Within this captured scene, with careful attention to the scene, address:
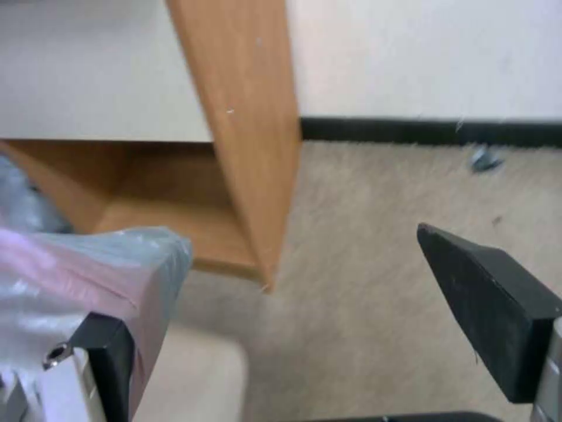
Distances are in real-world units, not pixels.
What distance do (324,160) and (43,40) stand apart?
52.1 cm

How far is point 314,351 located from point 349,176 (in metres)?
0.30

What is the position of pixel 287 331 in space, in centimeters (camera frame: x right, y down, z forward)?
(1.0, 16.0, 50.6)

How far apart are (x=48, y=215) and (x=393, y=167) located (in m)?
0.80

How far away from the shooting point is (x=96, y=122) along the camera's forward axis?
13.98 inches

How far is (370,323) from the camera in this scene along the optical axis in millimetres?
486

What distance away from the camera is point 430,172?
61.0 cm

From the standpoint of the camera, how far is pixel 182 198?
0.61 m

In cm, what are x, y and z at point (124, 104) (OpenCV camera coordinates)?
(-18.0, -9.2, 32.4)

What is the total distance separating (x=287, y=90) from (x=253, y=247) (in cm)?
25.8

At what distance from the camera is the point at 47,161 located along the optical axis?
0.51m

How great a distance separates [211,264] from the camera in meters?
0.56

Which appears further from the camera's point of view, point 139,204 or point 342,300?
point 139,204

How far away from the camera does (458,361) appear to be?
1.436 feet

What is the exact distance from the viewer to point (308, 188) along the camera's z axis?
2.126 feet

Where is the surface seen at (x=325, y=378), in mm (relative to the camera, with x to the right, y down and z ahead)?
(71, 204, 458)

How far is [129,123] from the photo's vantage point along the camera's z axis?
34.5 cm

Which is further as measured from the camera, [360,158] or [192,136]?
[360,158]

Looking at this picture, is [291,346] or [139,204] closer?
[291,346]

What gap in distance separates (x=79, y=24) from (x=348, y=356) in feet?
1.57

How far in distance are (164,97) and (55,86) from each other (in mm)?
140

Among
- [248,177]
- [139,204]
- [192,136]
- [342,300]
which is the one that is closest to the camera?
[192,136]

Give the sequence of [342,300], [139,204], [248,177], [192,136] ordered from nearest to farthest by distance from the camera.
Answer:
[192,136] < [248,177] < [342,300] < [139,204]
